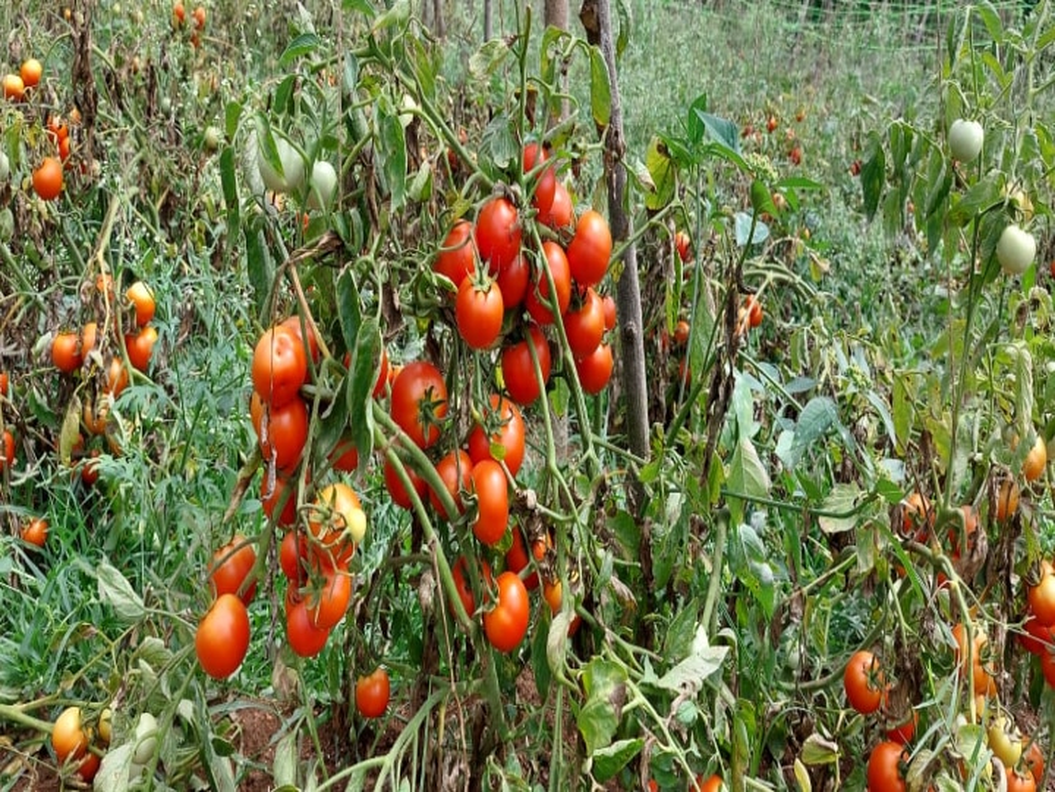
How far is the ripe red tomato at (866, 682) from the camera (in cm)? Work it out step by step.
Edge pixels: (856, 651), (871, 714)
Actual span ≈ 7.8 cm
Span in pixels = √((871 - 856)² + (714 - 651)²) = 65 px
Focal length ≈ 1020 px
Distance = focal length × actual span / span in pixels = 1020 × 7.8 / 65 = 122.4 cm
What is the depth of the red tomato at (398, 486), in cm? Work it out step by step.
Edge pixels: (385, 460), (424, 501)
Actual span ≈ 5.6 cm
Span in pixels = √((424 - 385)² + (501 - 460)²) = 57 px
Distance = focal length × actual span / span in pixels = 1020 × 5.6 / 57 = 100.2 cm
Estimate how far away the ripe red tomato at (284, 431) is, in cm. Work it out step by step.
Edge pixels: (294, 400), (288, 471)
Actual span ≈ 6.2 cm
Span in pixels = √((294 - 288)² + (471 - 400)²) = 71 px
Distance = focal length × actual span / span in pixels = 1020 × 6.2 / 71 = 89.1 cm
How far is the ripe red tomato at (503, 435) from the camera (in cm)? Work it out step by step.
Edge pixels: (510, 401), (510, 473)
Actual span ≈ 7.3 cm
Span in pixels = 473 - 401 = 72 px
Distance = focal length × actual span / span in pixels = 1020 × 7.3 / 72 = 103.4 cm
